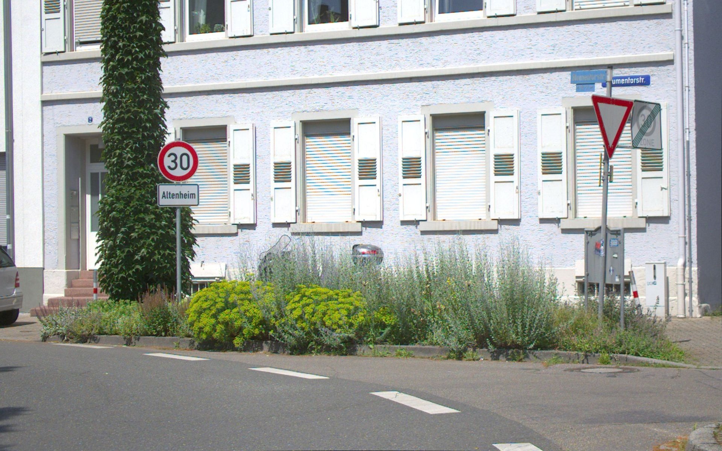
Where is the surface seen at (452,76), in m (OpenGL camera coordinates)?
(1.66, 2.54, -22.83)

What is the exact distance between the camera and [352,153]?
2379cm

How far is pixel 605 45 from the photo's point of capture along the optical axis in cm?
2179

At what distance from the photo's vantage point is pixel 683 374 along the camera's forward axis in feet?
44.4

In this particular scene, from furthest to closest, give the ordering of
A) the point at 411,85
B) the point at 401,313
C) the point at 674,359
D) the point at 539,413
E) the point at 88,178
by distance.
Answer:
the point at 88,178
the point at 411,85
the point at 401,313
the point at 674,359
the point at 539,413

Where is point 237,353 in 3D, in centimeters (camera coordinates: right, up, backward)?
(-159, -172, -1688)

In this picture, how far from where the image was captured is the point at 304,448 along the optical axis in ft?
27.7

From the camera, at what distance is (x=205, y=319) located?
1681 centimetres

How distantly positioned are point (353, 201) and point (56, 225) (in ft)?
21.3

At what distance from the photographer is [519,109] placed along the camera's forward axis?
22.4 metres

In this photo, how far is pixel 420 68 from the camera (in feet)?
75.9

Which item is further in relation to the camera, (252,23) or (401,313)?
(252,23)

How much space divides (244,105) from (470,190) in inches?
187

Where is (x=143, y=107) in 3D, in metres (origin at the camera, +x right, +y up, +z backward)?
(-3.25, 1.70, -19.45)

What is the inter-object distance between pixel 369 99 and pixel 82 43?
254 inches

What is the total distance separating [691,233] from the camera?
69.5 ft

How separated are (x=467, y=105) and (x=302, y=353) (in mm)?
8058

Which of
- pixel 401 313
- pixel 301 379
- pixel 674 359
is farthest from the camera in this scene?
pixel 401 313

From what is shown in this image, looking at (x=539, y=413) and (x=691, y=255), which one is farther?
(x=691, y=255)

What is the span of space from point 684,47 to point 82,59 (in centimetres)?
1186

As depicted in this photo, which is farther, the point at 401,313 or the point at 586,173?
the point at 586,173

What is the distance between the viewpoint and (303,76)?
2401 centimetres

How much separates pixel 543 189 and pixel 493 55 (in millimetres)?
2506
